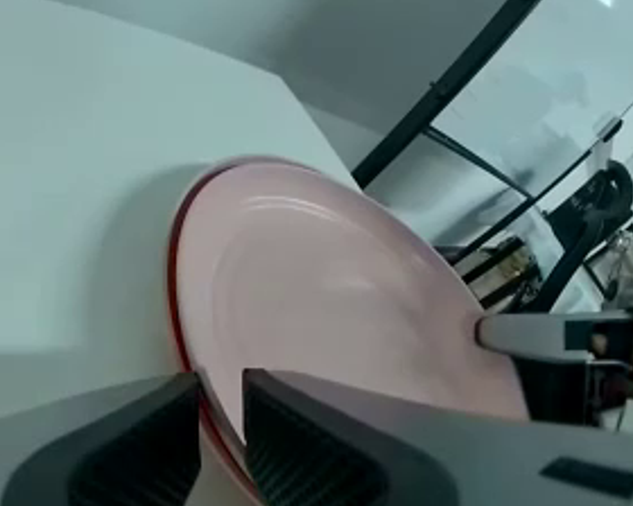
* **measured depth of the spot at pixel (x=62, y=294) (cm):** 12
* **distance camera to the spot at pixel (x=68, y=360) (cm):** 11
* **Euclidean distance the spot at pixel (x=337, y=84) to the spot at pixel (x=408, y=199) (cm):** 89
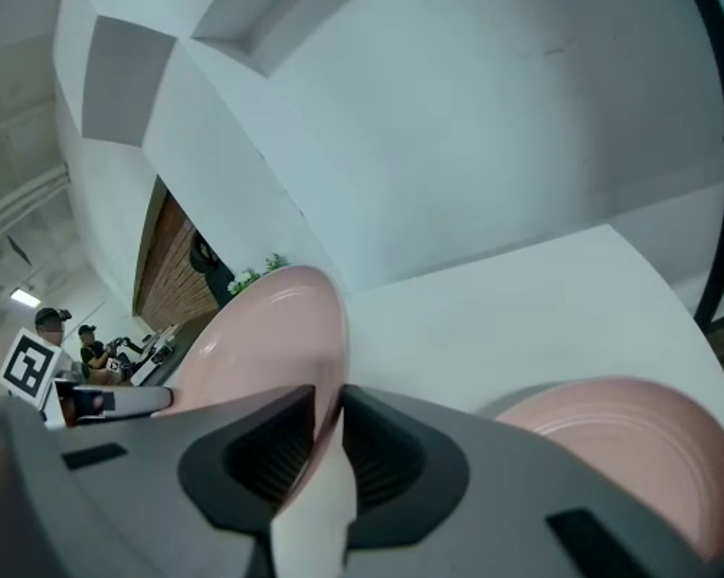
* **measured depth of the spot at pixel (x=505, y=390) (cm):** 19
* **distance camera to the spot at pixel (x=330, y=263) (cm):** 48
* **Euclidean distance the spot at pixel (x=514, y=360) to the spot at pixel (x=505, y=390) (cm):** 4
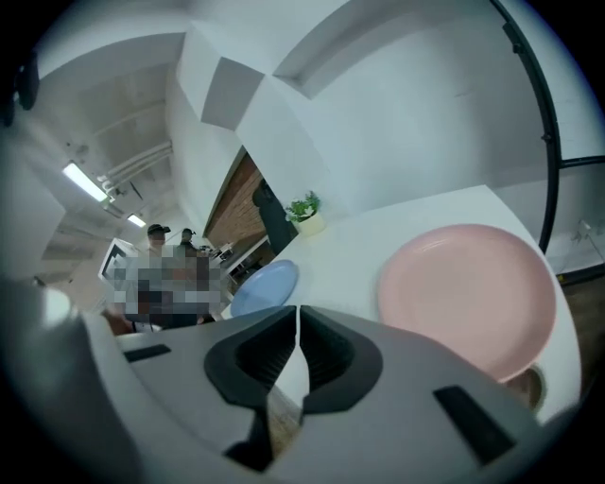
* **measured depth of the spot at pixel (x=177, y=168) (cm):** 201
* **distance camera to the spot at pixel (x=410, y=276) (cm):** 21
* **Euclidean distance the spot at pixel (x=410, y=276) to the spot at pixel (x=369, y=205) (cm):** 40
